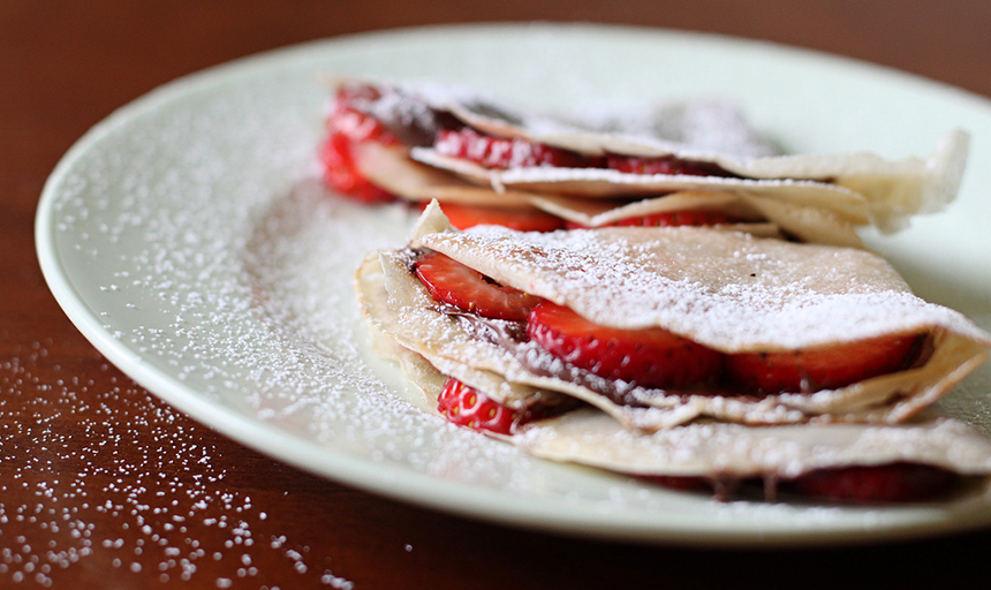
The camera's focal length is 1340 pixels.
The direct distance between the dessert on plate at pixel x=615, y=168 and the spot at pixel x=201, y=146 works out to 119 mm.
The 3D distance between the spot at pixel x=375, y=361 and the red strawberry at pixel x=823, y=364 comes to 94 mm.
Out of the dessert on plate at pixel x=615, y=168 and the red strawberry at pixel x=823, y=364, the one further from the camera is the dessert on plate.
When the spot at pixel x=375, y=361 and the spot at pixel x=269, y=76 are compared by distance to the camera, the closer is the spot at pixel x=375, y=361.
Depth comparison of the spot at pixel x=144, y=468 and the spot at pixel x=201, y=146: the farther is the spot at pixel x=201, y=146.
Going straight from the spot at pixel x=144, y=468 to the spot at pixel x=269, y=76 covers 194 mm.
